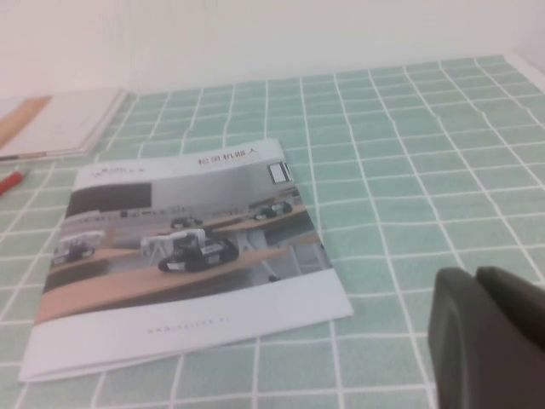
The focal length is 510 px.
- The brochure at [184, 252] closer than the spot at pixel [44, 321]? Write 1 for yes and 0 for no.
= 0
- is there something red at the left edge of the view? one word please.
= yes
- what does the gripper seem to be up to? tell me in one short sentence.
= it seems to be hovering near a printed booklet, but the exact task isn't clear.
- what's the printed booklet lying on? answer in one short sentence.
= it's lying on a pale green surface with a grid of white lines.
